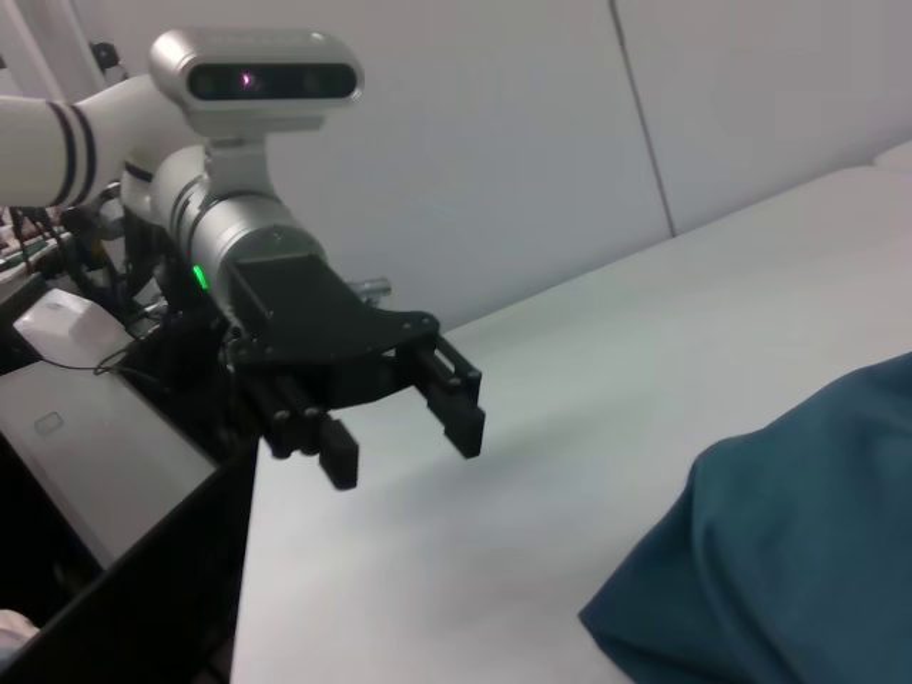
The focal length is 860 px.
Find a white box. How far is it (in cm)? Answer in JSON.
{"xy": [64, 325], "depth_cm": 163.6}
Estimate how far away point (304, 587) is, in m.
0.481
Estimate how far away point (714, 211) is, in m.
0.816
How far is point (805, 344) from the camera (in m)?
0.527
